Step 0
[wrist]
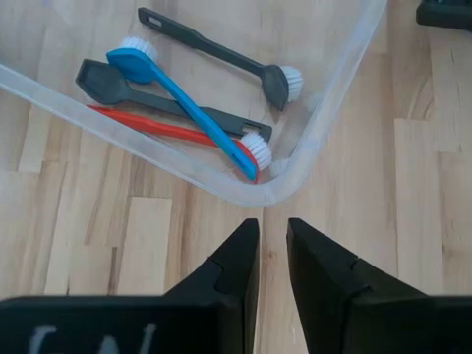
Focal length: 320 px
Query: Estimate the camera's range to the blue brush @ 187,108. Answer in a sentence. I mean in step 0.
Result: From where the picture was taken, the blue brush @ 187,108 is about 31.4 cm away.
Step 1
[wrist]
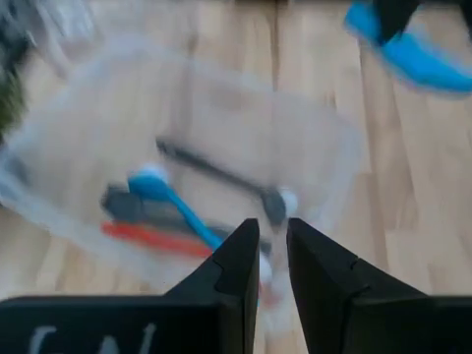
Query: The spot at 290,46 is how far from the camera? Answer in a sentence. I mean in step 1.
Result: The photo places the spot at 290,46 at a depth of 52.0 cm.
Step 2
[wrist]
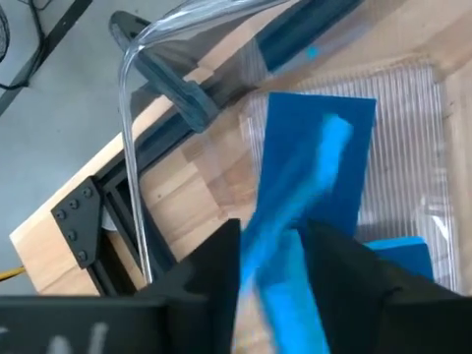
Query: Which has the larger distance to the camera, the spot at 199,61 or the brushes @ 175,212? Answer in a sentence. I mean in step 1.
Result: Between the spot at 199,61 and the brushes @ 175,212, the greater distance from the camera belongs to the spot at 199,61.
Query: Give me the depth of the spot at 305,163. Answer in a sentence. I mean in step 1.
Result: Along the camera's viewing axis, the spot at 305,163 is 42.0 cm out.
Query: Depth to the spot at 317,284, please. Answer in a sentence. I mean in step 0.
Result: The distance between the camera and the spot at 317,284 comes out to 7.4 cm.
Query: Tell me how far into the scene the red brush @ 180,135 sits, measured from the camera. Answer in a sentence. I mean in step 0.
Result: The scene depth at the red brush @ 180,135 is 32.3 cm.
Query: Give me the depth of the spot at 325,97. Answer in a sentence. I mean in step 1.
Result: Along the camera's viewing axis, the spot at 325,97 is 47.0 cm out.
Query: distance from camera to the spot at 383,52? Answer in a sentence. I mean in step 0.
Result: The spot at 383,52 is at a depth of 36.1 cm.
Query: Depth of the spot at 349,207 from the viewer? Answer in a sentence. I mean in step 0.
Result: The spot at 349,207 appears at a camera distance of 32.5 cm.
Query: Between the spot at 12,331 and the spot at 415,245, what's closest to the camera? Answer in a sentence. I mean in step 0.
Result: Looking at the spot at 12,331 and the spot at 415,245, what sits nearer the lens is the spot at 12,331.
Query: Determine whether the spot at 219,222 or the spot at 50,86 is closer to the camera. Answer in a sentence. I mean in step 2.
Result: Depth-wise, of the spot at 219,222 and the spot at 50,86, the nearer is the spot at 219,222.
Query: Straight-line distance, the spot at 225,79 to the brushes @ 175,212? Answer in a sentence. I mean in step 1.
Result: The 3D distance between the spot at 225,79 and the brushes @ 175,212 comes to 22.5 cm.
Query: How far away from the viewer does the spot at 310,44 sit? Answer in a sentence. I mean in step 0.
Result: The spot at 310,44 is at a depth of 36.2 cm.
